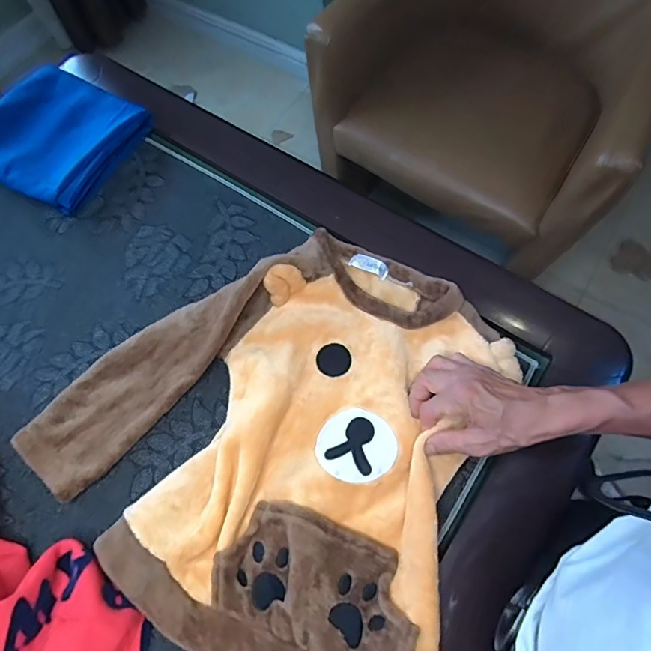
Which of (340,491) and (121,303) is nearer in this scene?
(340,491)

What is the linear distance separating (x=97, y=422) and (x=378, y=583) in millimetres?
339

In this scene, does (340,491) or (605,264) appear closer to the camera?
(340,491)

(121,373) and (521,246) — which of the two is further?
(521,246)

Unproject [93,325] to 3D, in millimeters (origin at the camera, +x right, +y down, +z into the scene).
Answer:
(-286, 0, 560)

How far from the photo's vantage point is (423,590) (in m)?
0.412

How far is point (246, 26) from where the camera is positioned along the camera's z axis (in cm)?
151.7

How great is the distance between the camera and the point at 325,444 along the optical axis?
0.482 metres

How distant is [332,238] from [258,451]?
273 millimetres

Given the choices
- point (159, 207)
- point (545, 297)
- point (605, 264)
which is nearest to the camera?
point (545, 297)

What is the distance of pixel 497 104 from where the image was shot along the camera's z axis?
1.257m

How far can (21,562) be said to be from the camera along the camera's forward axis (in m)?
0.446

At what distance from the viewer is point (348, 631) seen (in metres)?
0.412

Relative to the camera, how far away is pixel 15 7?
4.721 ft

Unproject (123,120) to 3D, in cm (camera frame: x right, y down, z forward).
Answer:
(-27.2, -27.8, 61.5)

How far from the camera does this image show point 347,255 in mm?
576

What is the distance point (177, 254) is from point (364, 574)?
43.2 cm

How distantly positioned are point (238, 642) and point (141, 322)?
0.357m

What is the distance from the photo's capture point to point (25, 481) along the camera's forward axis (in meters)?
0.495

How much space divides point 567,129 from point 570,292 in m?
0.466

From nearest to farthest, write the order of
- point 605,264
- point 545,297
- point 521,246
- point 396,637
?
1. point 396,637
2. point 545,297
3. point 521,246
4. point 605,264

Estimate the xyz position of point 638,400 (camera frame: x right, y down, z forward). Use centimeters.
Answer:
(25.1, 6.0, 37.5)

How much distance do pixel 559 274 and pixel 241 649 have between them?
1343 millimetres
